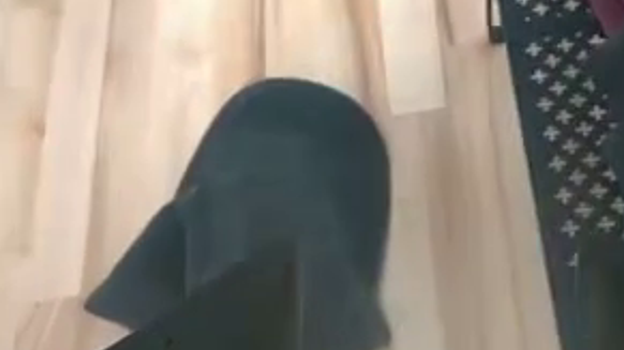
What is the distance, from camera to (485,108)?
19.09 inches

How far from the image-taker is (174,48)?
0.572 meters

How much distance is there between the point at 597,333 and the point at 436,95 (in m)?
0.413

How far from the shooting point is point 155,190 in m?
0.527

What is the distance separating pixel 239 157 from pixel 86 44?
0.690 ft

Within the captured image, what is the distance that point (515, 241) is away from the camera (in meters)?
0.445

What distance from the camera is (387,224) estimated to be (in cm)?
46.9

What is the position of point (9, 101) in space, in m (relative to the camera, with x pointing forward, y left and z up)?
(0.593, 0.246, 0.061)

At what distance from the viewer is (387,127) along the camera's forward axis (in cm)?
49.9

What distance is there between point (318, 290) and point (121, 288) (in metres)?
0.132

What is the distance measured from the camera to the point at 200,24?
57.6cm

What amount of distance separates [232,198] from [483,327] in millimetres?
177

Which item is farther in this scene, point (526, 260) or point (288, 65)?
point (288, 65)

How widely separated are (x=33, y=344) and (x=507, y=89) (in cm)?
37.7

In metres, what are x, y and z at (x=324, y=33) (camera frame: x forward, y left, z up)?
(0.542, -0.011, 0.111)

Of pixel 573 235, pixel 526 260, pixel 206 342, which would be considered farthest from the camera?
pixel 526 260

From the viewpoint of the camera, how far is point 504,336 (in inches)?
16.74

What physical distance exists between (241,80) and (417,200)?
0.172 m

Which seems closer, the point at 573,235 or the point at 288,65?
the point at 573,235

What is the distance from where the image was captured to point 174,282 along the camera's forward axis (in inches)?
17.44

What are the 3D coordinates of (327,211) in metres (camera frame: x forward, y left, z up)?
(0.442, -0.011, -0.023)

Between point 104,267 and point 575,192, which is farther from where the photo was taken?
point 104,267

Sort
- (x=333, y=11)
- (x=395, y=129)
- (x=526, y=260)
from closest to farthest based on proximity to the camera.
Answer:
(x=526, y=260), (x=395, y=129), (x=333, y=11)
